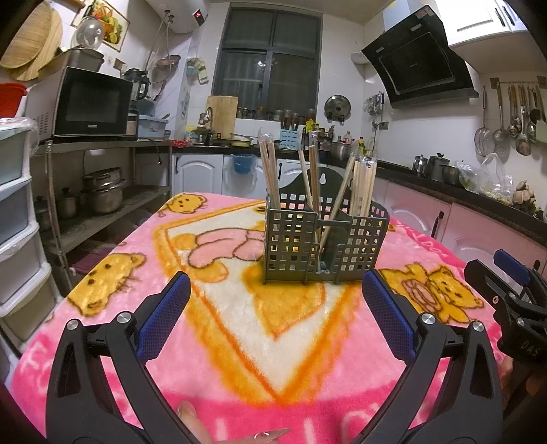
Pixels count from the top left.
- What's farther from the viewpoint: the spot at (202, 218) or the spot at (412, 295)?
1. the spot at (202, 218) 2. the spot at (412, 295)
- 1.
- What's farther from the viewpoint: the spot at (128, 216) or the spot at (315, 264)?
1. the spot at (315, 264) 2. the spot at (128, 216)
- 2.
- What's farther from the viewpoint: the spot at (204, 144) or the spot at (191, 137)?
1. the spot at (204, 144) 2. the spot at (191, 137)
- 2.
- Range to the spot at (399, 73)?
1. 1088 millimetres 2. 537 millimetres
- 1.
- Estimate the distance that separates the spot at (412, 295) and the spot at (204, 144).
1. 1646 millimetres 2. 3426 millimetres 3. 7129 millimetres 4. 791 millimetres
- 1.
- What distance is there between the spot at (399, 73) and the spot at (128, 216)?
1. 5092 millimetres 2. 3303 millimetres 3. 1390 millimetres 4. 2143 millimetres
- 4.
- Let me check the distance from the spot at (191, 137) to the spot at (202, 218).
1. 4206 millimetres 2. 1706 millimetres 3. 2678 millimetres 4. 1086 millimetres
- 2.
